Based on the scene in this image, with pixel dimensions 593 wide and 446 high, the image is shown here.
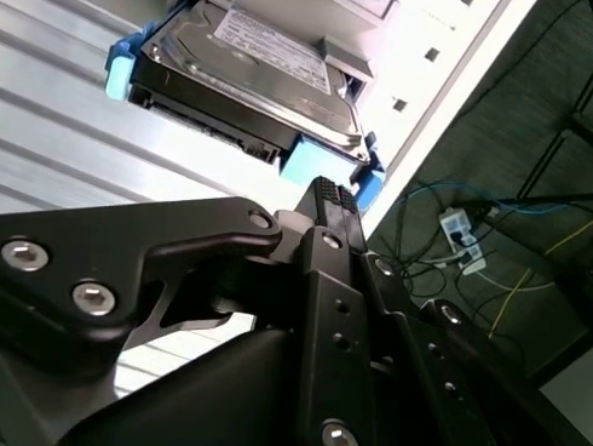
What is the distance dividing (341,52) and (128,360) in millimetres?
366

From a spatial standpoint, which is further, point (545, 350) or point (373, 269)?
point (545, 350)

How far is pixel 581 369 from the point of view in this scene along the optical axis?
161.8 centimetres

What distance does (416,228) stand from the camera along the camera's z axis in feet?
4.574

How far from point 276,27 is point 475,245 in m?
1.215

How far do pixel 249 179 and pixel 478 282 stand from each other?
4.211ft

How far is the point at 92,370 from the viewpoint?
6.9 cm

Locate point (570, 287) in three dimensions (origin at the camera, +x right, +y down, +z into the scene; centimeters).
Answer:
(81.6, 19.3, 140.1)

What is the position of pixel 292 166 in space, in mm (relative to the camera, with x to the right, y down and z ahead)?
(-2, -23, 198)

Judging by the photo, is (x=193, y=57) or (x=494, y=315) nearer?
(x=193, y=57)

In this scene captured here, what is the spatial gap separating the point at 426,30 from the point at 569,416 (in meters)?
1.740

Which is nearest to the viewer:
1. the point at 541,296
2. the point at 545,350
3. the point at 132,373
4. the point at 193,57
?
the point at 193,57

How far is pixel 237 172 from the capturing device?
0.377 metres

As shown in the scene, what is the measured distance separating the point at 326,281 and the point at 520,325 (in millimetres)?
1704

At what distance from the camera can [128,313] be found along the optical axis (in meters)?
0.071

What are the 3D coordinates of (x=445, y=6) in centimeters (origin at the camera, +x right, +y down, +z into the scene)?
(9.7, -14.1, 31.4)

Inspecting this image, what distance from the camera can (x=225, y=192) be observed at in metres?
0.386

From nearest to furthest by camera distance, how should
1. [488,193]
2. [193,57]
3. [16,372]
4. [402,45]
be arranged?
[16,372], [193,57], [402,45], [488,193]

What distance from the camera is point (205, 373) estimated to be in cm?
7.3

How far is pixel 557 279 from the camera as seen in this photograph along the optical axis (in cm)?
144.4

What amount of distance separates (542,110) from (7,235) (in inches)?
52.86

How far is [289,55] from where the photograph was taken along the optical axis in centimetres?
25.9

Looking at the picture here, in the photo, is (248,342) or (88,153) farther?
(88,153)
